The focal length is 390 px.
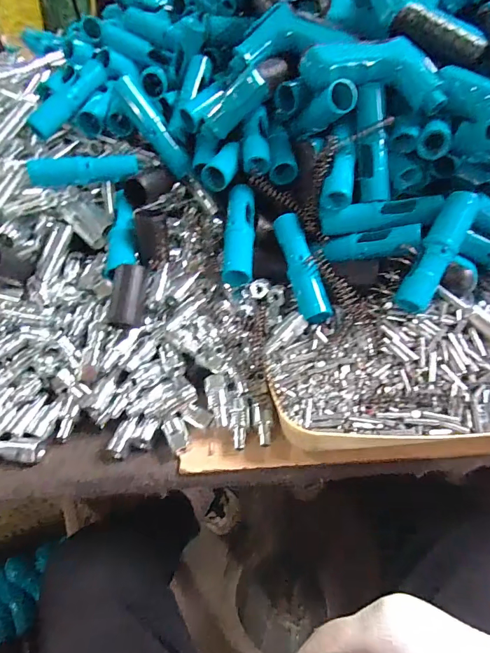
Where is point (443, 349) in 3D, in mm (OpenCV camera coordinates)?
(183, 22, 359)

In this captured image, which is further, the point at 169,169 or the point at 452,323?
the point at 169,169

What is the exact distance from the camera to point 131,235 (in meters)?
0.451

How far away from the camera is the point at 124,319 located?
39.3 cm

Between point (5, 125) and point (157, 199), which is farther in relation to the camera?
point (5, 125)

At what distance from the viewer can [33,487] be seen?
1.273ft

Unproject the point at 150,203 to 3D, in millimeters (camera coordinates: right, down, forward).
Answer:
(-112, -146, 465)

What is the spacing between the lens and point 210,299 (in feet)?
1.390

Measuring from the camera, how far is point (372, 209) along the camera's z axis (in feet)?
1.349

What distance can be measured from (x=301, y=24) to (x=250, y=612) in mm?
1001

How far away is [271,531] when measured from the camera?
0.892 meters

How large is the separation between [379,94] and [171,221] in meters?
0.269

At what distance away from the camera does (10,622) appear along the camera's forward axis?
69.7 cm

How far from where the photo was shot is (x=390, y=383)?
359 mm

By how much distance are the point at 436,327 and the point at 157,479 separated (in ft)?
0.998

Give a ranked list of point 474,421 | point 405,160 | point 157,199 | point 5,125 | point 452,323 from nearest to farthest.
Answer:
point 474,421, point 452,323, point 405,160, point 157,199, point 5,125

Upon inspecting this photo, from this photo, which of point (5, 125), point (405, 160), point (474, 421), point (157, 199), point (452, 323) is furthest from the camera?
point (5, 125)

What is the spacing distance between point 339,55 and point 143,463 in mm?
459

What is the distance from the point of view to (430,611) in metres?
0.229

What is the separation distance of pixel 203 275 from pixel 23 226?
0.863 ft

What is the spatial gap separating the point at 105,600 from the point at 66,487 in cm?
15.3

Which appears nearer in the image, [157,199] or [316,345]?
[316,345]

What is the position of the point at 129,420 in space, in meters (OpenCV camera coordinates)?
(-0.118, 0.096, 0.399)
